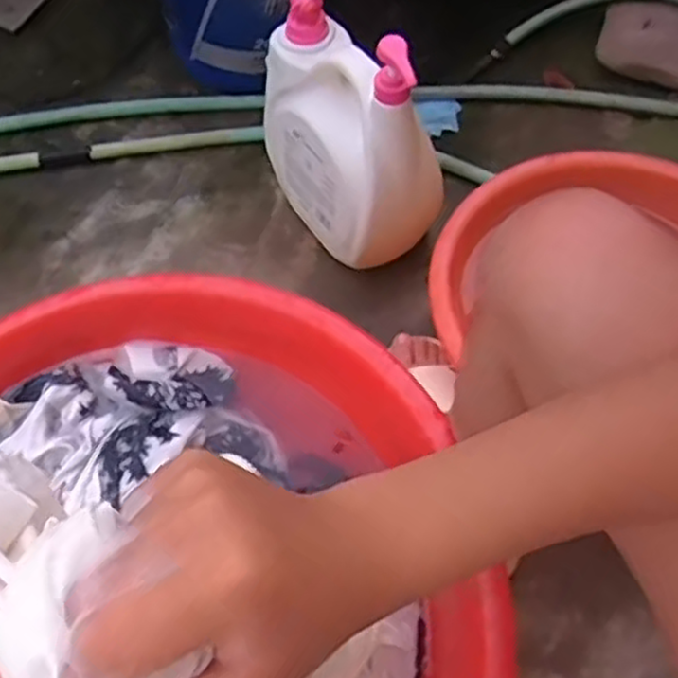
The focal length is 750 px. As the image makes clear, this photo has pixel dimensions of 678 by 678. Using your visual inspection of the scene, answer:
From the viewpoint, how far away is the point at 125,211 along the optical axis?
0.99 metres

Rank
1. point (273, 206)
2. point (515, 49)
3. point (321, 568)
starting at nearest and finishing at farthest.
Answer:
point (321, 568) → point (273, 206) → point (515, 49)

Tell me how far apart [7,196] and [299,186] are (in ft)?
1.37

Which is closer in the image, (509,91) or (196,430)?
(196,430)

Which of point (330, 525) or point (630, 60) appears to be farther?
point (630, 60)

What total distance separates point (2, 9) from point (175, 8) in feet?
1.10

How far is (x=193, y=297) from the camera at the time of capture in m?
0.72

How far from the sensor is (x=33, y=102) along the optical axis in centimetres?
104.1

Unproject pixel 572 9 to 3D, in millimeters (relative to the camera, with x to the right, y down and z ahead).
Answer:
(330, -466, 1056)

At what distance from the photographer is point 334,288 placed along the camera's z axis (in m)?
0.96

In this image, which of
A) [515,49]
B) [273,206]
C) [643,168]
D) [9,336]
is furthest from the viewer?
[515,49]

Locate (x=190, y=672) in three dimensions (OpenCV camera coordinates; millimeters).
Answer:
(-41, 92, 210)

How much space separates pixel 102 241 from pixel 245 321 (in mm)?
358

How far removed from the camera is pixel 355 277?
3.131ft

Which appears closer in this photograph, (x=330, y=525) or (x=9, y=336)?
(x=330, y=525)

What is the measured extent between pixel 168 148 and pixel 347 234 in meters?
0.33

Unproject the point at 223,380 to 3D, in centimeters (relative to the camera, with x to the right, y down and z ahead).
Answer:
(-11.7, 4.1, 75.0)

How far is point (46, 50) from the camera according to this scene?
1.06m

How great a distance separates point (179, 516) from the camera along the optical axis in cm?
21.7

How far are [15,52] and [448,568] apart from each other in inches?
42.03

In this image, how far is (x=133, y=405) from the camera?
72.6 cm

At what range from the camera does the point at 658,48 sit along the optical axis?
3.295 feet

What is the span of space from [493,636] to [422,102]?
0.74 metres
